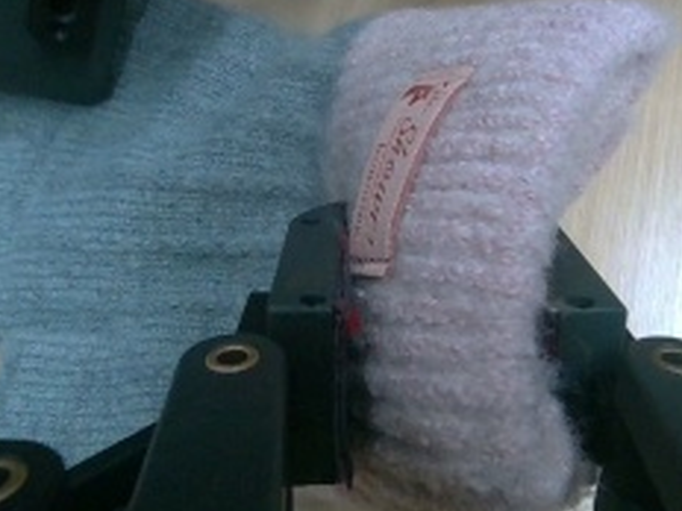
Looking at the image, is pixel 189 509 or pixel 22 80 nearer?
pixel 189 509

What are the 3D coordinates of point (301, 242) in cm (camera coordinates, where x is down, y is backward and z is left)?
(-0.2, -9.3, 0.6)

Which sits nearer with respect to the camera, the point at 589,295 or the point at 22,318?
the point at 589,295

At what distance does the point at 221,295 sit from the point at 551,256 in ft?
0.204

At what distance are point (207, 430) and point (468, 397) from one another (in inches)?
1.30

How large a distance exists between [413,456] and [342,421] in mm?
11

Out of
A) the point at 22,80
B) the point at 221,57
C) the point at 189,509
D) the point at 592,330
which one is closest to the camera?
the point at 189,509

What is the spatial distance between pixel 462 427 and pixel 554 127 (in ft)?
0.135

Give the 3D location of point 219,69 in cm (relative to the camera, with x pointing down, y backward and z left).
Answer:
(-4.3, -14.6, 2.8)

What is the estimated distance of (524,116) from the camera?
0.086 metres

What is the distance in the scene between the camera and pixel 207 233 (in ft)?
0.412

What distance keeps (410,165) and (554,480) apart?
1.79 inches

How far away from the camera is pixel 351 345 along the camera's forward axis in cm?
8.9

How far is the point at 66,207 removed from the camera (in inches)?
5.29

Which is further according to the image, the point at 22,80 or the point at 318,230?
the point at 22,80

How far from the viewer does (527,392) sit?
0.077 meters

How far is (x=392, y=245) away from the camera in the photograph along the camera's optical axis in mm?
89

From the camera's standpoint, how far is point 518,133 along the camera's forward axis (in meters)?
0.085

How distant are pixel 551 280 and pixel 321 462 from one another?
3.8 centimetres

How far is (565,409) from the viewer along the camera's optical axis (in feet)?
0.260

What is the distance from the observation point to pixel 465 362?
0.080m

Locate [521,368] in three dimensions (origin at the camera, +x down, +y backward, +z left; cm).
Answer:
(1.4, -7.8, -2.2)

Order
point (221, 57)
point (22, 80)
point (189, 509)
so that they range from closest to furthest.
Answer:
point (189, 509), point (22, 80), point (221, 57)
